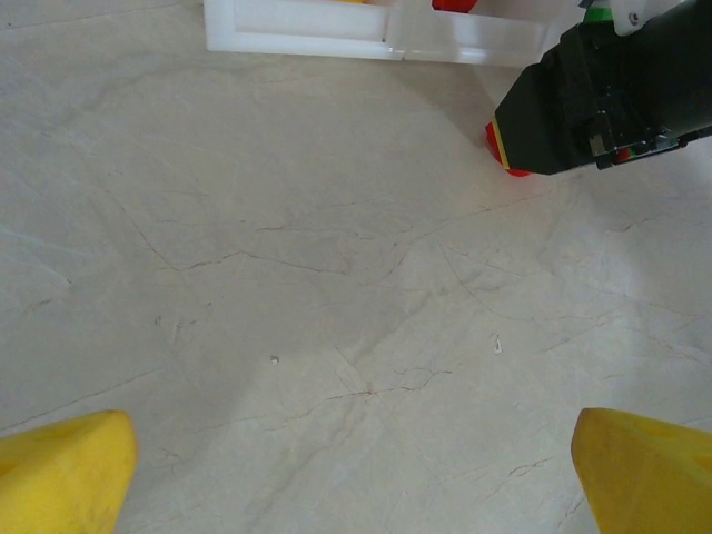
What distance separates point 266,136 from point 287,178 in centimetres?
3.0

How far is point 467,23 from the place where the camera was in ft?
0.91

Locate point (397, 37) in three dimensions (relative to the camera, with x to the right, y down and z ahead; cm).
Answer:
(2.9, -13.7, 25.7)

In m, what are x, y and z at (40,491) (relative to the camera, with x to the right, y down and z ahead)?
(-0.047, 0.034, 0.066)

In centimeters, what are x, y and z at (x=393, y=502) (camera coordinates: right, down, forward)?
(2.3, 12.0, 22.3)

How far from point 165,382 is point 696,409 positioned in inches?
13.72

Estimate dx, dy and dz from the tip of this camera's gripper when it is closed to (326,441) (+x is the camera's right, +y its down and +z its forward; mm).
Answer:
(-12, 53, 129)

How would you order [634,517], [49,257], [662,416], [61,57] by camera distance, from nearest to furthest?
[634,517], [49,257], [61,57], [662,416]

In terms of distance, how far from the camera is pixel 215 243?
233mm

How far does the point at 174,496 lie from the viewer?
19.5 cm

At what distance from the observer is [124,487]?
0.09 meters

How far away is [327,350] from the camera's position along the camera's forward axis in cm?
23.6

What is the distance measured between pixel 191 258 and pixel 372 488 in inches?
5.94

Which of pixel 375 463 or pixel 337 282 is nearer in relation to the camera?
pixel 375 463

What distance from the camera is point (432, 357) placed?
0.830ft

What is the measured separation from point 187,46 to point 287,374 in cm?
20.4

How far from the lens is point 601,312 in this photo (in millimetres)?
302

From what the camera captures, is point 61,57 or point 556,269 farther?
point 556,269

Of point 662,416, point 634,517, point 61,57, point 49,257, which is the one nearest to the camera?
point 634,517

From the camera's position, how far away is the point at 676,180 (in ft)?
1.21

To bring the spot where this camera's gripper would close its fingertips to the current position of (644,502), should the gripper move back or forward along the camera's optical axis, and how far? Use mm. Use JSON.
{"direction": "back", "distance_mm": 20}

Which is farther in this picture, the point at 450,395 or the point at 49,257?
the point at 450,395

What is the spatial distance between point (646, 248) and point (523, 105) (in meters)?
0.18

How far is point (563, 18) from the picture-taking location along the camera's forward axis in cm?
28.1

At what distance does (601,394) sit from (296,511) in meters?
0.21

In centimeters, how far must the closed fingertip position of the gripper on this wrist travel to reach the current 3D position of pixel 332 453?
14.2

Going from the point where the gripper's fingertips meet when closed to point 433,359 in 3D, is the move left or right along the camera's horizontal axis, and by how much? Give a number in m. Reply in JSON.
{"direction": "right", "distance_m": 0.048}
